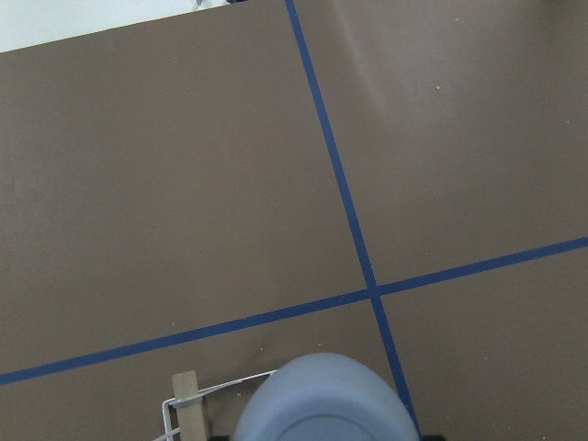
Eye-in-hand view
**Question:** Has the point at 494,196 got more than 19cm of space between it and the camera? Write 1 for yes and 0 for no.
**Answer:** 1

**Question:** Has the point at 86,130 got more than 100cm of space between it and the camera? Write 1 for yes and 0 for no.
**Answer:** 0

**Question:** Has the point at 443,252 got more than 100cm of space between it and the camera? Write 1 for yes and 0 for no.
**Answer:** 0

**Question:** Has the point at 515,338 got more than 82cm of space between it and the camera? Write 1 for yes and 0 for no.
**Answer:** 0

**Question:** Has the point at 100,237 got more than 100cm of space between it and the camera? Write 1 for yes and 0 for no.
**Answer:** 0

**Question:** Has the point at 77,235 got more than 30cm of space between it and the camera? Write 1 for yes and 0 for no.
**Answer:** 1

